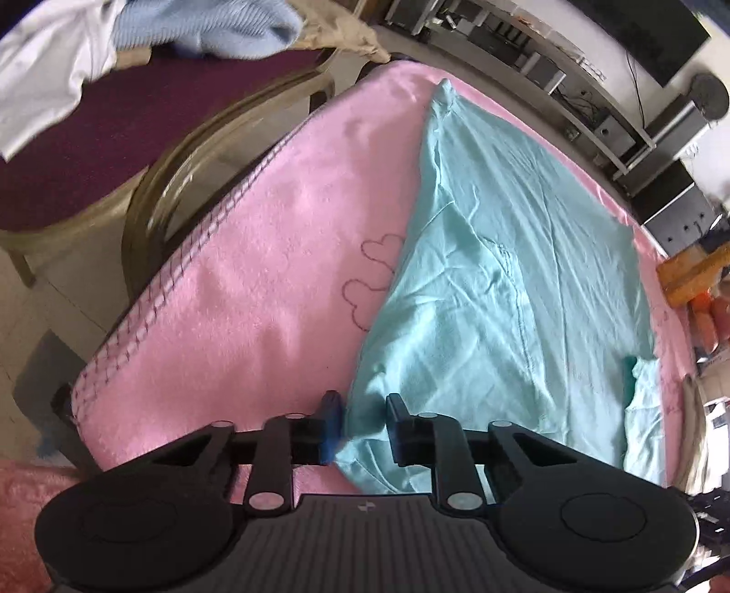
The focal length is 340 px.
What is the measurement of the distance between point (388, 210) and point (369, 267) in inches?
1.93

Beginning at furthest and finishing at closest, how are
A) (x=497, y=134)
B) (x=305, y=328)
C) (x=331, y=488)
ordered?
(x=497, y=134) → (x=305, y=328) → (x=331, y=488)

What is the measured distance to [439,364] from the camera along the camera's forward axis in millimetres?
160

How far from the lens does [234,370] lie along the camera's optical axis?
0.430ft

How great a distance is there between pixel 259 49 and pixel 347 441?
22.6 centimetres

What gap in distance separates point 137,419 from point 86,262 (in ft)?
1.78

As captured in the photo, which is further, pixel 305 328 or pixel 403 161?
pixel 403 161

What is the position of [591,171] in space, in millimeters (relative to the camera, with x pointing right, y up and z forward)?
(1436, 960, 1654)

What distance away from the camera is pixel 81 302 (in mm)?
412

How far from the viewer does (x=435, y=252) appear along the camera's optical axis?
0.19m

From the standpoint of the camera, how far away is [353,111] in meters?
0.24

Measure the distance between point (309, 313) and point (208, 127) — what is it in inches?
4.95

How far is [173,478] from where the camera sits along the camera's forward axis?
0.200 feet

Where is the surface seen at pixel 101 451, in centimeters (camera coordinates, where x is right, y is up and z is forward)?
(-10.2, -5.0, 9.4)

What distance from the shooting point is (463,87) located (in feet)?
1.23

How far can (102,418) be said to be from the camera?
0.324ft

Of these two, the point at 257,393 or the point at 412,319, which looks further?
the point at 412,319
